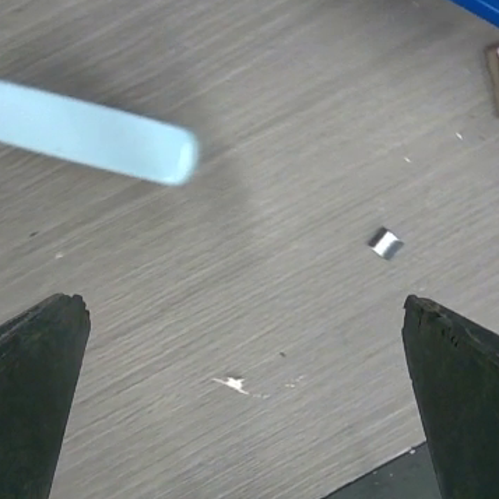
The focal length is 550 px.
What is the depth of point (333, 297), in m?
0.328
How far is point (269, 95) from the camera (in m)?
0.300
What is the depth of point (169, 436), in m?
0.329
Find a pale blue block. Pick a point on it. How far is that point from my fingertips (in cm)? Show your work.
Where the fingertips would meet: pixel (241, 306), depth ~ 14.9 cm
Pale blue block: pixel (18, 116), depth ~ 24.5 cm
Ahead = object depth - fingertip depth = 24.5 - 14.9 = 9.6 cm
Right of the fingertips ~ -10.2 cm
Down from the fingertips ~ -7.3 cm
Total distance = sqrt(ahead**2 + right**2 + down**2) = sqrt(9.6**2 + (-10.2)**2 + (-7.3)**2) = 15.8 cm
